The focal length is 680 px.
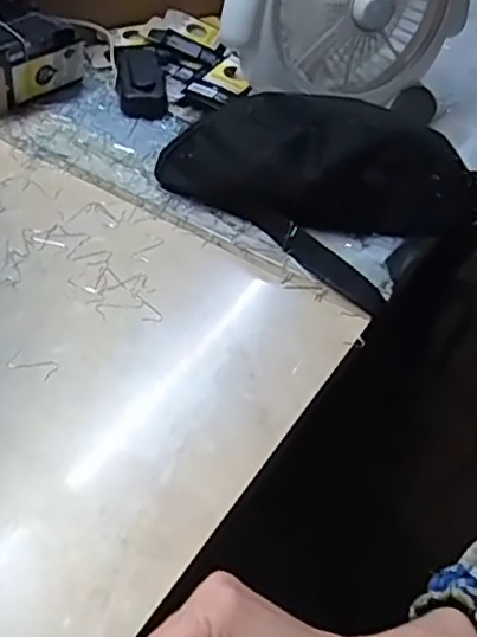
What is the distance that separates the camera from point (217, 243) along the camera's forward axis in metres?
0.57

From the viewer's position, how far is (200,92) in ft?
2.26

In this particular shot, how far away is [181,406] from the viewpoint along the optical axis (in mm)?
458

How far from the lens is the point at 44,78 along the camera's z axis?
691 mm

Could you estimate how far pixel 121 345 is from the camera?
0.49 m

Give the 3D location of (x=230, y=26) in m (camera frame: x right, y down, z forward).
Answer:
(-0.008, -0.273, 0.627)

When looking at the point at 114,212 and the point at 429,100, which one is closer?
the point at 114,212

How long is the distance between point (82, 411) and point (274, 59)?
404 mm

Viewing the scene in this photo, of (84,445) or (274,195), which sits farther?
(274,195)

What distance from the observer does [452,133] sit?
70.1 centimetres

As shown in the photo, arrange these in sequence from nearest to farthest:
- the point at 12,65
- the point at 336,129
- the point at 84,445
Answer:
the point at 84,445, the point at 336,129, the point at 12,65

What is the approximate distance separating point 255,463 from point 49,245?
255 mm

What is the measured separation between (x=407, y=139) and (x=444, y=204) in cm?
6.3

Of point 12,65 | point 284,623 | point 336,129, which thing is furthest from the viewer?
point 12,65

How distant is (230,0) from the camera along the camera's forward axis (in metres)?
0.64

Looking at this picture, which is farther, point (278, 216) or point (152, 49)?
point (152, 49)

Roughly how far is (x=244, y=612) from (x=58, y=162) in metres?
0.47

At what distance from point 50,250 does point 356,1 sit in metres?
0.37

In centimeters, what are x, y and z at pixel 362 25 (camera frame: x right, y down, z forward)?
(11.7, -27.9, 64.6)

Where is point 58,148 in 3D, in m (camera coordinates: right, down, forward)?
(-0.175, -0.165, 0.647)

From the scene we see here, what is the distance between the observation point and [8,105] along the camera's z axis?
0.68 m

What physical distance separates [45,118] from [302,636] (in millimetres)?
561

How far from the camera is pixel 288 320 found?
0.52 metres
